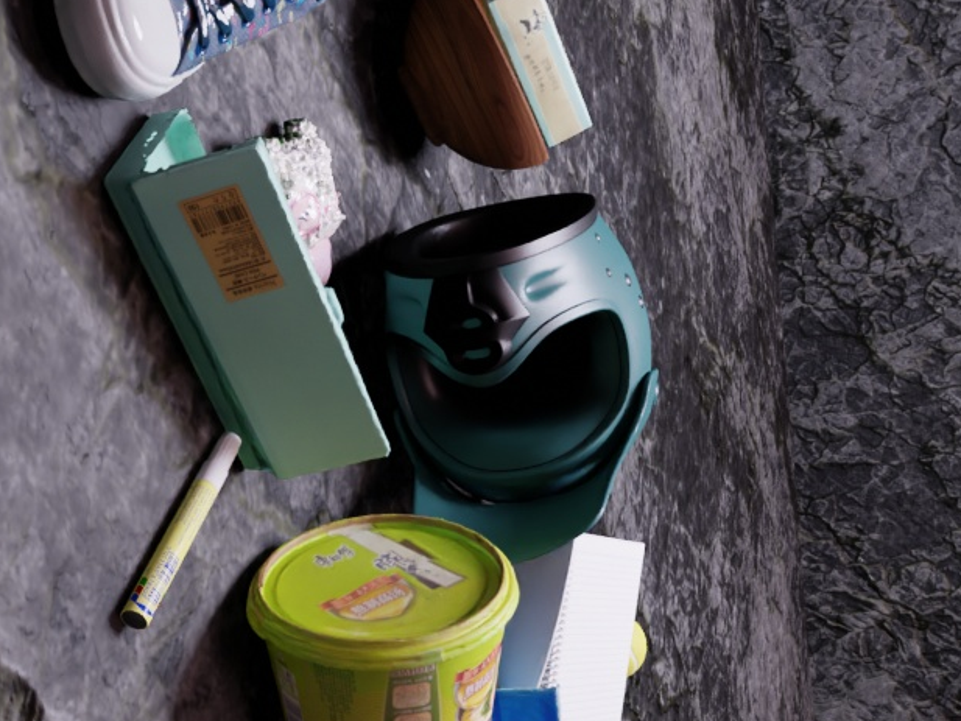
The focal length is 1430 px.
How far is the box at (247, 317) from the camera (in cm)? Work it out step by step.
Edge pixels: (158, 114), (327, 471)
True size ≈ 20.0 cm
Apparent size = sqrt((327 - 158)^2 + (471 - 114)^2) = 395 px
Distance = focal length * true size / apparent size = 1430 * 20.0 / 395 = 72.4 cm
